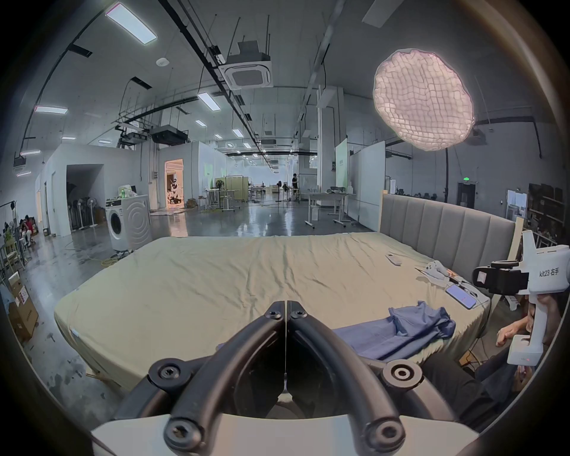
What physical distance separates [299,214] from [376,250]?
4163 millimetres

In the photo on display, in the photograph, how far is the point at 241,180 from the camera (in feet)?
22.90

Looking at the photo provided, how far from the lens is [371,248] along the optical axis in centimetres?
102.5

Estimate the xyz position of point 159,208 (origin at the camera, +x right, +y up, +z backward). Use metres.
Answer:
(-5.877, 0.946, -6.487)

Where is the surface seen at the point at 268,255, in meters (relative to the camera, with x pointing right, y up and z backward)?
(-0.095, -0.152, -0.940)

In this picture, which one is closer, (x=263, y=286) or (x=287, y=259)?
(x=263, y=286)

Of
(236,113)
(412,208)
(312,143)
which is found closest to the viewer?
(412,208)

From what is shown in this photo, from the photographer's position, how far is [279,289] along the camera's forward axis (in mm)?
625

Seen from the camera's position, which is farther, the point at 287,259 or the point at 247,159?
the point at 247,159

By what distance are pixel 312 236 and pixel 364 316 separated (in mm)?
893

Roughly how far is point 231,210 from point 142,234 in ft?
12.76

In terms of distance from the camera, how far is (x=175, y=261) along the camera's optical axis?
2.693ft

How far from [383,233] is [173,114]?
8484 mm

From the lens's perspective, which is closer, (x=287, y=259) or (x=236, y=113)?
(x=287, y=259)

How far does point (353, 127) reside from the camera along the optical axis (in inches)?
252.79

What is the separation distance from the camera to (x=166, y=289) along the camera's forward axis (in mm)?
554

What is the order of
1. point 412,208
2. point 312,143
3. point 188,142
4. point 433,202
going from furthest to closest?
point 312,143 > point 188,142 > point 412,208 > point 433,202

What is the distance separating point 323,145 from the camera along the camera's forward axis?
594.5cm

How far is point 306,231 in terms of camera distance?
11.010 ft

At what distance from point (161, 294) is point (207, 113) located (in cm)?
798.8

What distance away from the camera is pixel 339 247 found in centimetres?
107.7

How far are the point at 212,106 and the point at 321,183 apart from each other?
4.71 metres

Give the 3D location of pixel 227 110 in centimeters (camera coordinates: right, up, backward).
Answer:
(-247.3, 508.3, -585.7)
